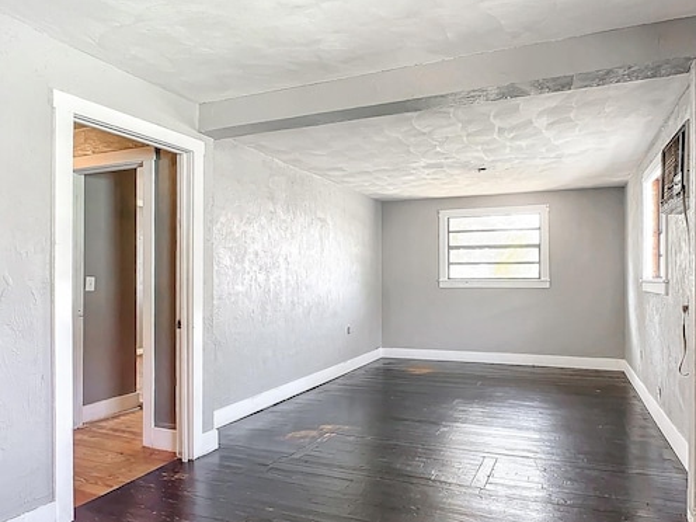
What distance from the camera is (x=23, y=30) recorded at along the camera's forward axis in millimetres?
2447

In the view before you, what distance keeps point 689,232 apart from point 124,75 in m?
3.27

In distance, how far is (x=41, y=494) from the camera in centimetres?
247

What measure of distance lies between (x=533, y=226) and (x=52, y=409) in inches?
227

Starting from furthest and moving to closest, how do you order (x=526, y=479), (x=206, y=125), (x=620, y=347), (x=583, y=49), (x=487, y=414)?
(x=620, y=347)
(x=487, y=414)
(x=206, y=125)
(x=526, y=479)
(x=583, y=49)

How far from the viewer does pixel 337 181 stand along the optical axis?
5.93 metres

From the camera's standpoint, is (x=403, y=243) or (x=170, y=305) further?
(x=403, y=243)

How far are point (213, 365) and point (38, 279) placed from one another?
59.5 inches

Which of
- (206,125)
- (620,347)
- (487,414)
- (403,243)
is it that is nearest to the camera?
(206,125)

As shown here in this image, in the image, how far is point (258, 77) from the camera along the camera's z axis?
3.02 meters

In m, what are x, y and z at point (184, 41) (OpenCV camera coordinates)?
(-0.79, -1.07, 2.59)

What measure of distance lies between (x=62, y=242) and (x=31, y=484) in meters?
1.13

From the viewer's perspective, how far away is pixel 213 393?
3933 mm

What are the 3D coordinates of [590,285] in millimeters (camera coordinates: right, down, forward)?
(3070, 312, 6309)

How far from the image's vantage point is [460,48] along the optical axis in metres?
2.58

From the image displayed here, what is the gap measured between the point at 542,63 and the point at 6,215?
2.57 metres

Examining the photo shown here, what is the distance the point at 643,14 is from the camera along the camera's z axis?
2222mm

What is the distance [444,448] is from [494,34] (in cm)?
260

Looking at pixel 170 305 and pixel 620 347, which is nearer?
pixel 170 305

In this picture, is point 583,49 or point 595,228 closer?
point 583,49

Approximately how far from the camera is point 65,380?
8.52 feet

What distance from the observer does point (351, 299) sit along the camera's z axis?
6516 mm

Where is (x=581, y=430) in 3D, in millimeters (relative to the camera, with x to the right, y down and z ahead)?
(1799, 1300, 3807)
